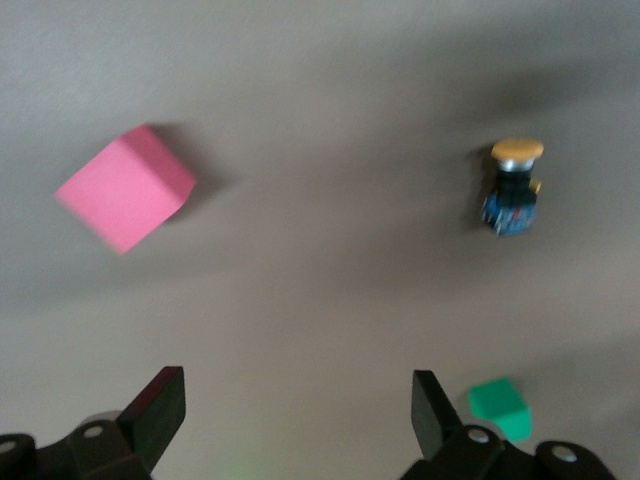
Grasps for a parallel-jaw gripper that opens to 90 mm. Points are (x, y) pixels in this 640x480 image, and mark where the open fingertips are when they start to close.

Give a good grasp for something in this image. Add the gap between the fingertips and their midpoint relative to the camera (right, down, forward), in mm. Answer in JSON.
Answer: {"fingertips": [[476, 189], [540, 179]], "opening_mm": 62, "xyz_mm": [169, -54, 350]}

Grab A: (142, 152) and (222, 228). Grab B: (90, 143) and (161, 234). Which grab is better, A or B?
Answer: B

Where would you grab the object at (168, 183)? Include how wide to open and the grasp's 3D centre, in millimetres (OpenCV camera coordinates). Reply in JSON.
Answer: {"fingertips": [[96, 132], [170, 229]], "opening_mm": 85, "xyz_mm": [-140, -45, 288]}

